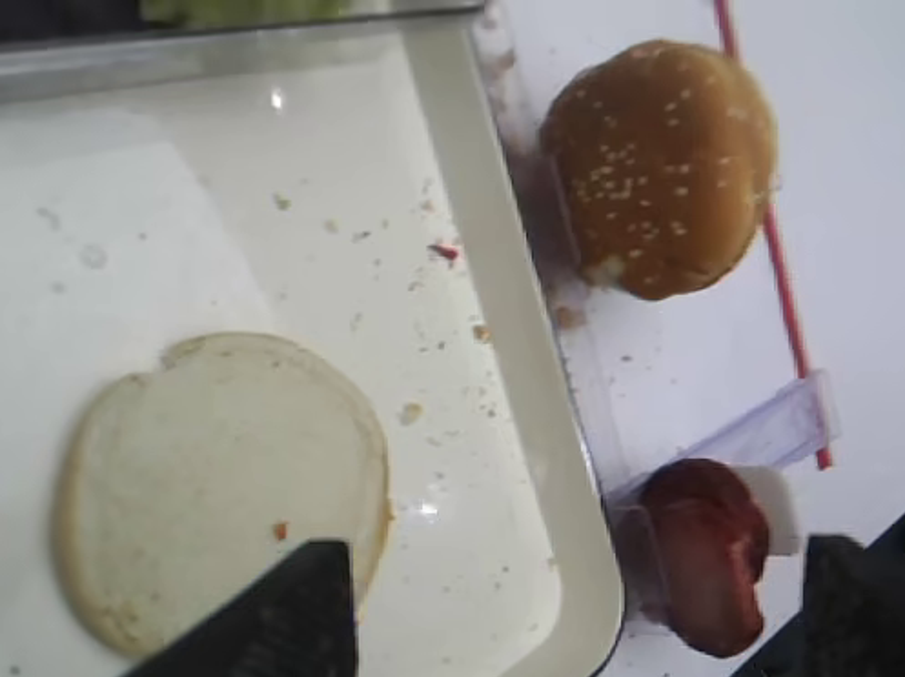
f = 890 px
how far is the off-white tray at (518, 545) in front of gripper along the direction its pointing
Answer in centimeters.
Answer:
18.2 centimeters
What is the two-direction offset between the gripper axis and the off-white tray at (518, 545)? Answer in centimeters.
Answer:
left 2.0 centimeters, down 10.1 centimeters
